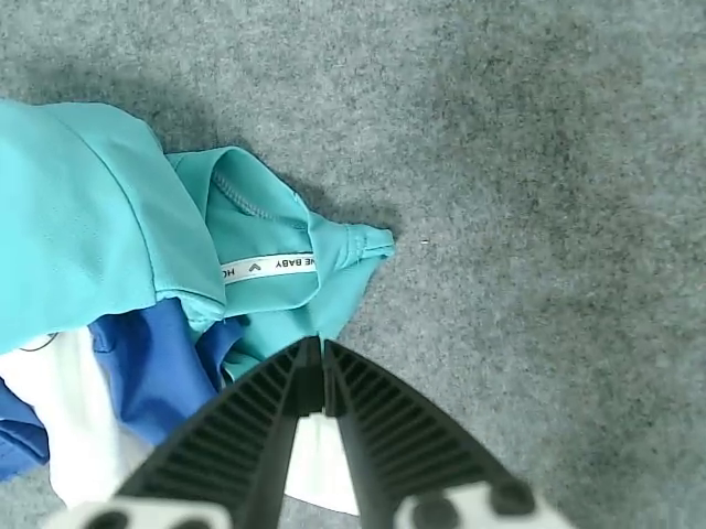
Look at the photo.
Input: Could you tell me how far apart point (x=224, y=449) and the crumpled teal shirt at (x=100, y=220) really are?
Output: Best guess: 12.8 centimetres.
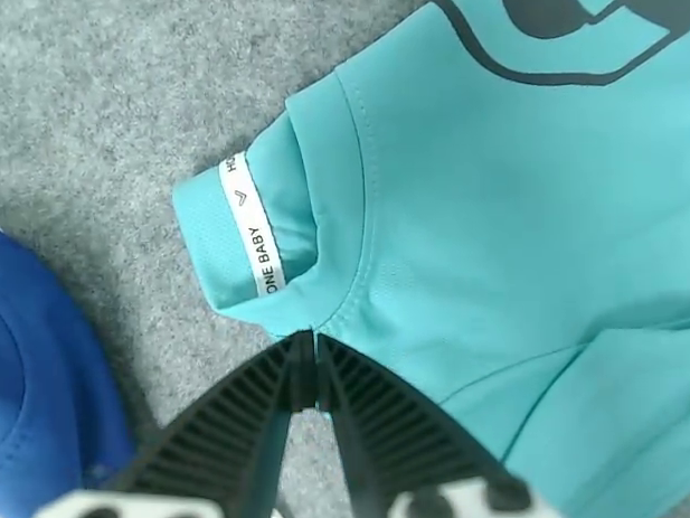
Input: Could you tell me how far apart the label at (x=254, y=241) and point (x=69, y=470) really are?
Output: Best guess: 9.4 centimetres.
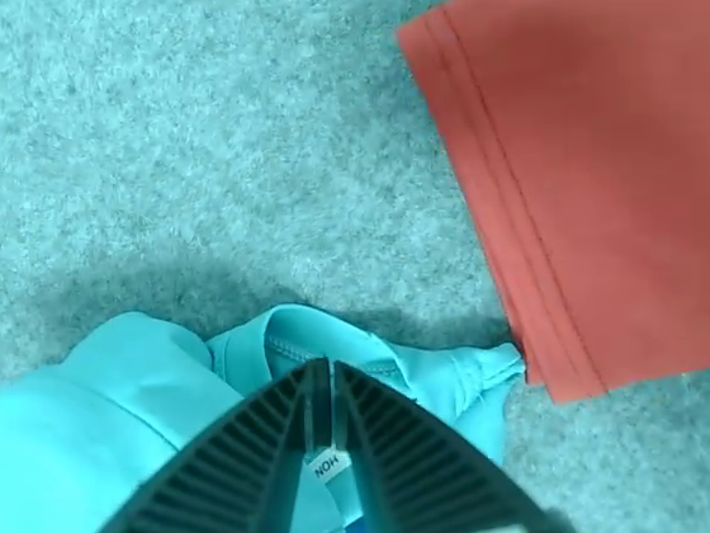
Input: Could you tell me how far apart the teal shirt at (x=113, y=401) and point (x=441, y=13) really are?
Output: Best guess: 17.8 centimetres.
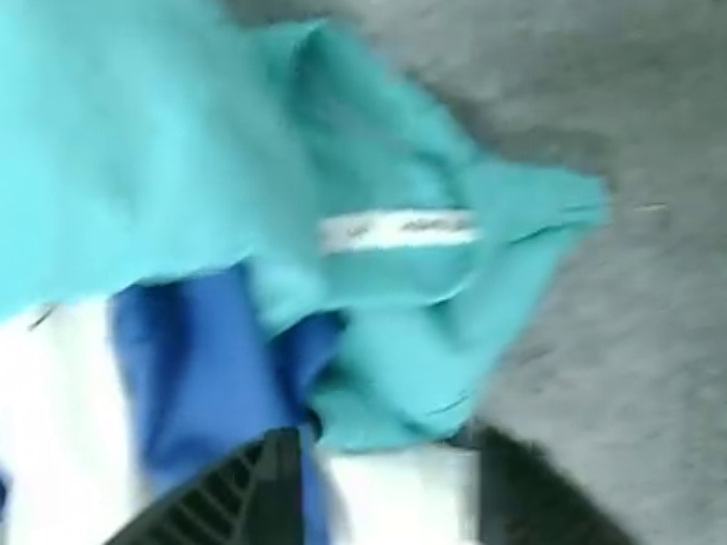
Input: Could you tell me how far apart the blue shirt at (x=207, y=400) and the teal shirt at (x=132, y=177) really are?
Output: Best guess: 5.8 centimetres.
